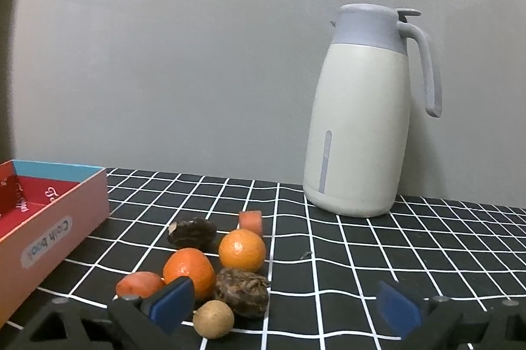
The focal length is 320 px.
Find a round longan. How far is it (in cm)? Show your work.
Position in the image: (214, 317)
Endpoints: (202, 305), (225, 335)
Apparent size = sqrt((225 - 202)^2 + (335 - 305)^2) = 38 px
Physical size ≈ 2.3 cm
Distance from the camera = focal length * physical size / apparent size = 320 * 2.3 / 38 = 19.4 cm
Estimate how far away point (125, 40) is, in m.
0.444
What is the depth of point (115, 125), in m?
0.497
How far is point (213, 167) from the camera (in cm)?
51.5
